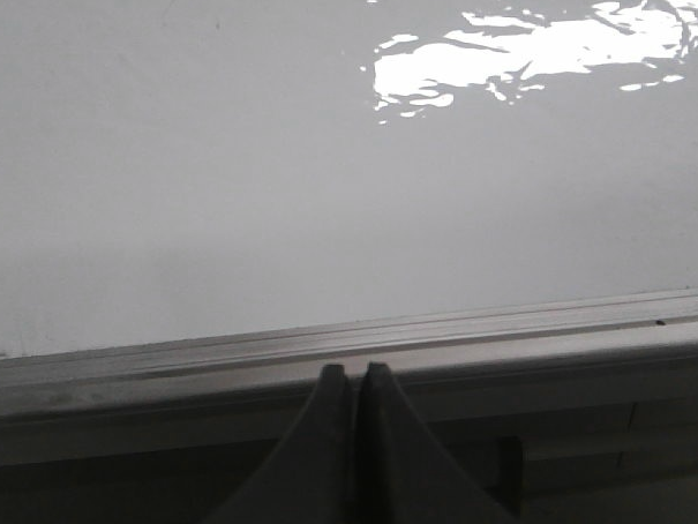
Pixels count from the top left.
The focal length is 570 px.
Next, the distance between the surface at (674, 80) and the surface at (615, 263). That's roughly 91 mm.
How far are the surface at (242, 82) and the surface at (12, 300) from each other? It comes to 129 mm.
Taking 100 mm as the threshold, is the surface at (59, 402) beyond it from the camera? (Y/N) Y
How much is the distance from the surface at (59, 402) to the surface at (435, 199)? Looks like 157 mm.
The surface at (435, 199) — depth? That's 237 mm.
